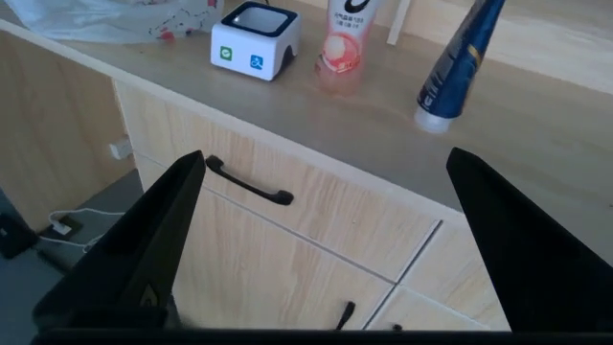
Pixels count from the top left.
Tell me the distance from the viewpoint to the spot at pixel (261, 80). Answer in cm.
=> 44.0 cm.
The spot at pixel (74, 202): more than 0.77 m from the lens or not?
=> Yes.
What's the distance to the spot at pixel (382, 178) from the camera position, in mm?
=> 330 mm.
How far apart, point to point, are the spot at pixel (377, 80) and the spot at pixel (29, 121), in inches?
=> 47.5 in.
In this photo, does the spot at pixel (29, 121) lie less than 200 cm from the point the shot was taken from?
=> Yes.
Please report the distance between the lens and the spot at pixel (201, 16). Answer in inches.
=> 18.7 in.
